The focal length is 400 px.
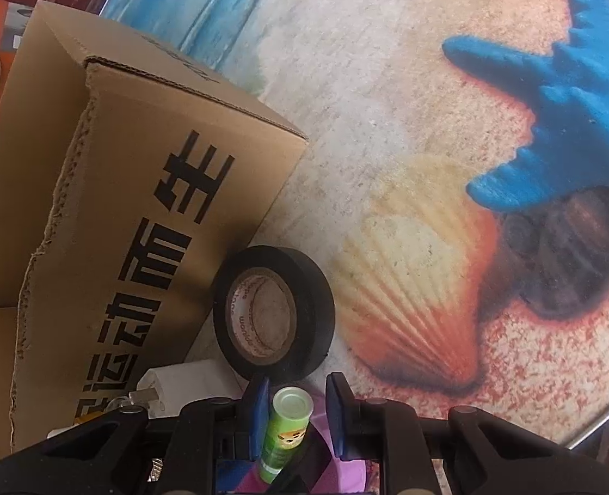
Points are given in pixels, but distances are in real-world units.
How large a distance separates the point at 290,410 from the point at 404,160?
10.3 cm

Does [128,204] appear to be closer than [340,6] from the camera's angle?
Yes

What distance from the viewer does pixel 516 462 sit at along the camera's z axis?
0.195 feet

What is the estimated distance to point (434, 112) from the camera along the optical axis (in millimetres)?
150

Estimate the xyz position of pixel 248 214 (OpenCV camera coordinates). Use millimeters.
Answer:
(-26, -16, 189)

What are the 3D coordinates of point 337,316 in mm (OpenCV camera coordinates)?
(14, 29, 172)

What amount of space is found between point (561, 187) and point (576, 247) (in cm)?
2.1

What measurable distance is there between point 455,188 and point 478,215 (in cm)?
1.3

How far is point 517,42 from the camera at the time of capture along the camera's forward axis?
5.07 inches

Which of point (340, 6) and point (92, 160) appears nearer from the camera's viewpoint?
point (92, 160)

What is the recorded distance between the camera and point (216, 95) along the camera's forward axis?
146mm

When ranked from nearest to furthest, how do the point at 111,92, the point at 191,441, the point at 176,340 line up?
1. the point at 191,441
2. the point at 111,92
3. the point at 176,340

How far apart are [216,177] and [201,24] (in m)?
0.17

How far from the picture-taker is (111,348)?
0.590ft

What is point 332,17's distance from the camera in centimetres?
18.3

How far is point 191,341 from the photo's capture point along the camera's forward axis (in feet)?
0.74

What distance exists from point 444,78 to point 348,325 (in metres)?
0.11

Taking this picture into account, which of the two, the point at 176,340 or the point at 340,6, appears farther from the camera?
the point at 176,340

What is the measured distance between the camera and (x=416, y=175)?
0.15 m

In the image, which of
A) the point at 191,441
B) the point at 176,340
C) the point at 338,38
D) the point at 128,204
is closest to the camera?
the point at 191,441

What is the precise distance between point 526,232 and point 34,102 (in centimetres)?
33.0

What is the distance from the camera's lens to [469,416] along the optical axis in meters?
0.08

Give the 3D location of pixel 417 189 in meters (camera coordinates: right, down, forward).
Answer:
(0.044, -0.023, 0.153)
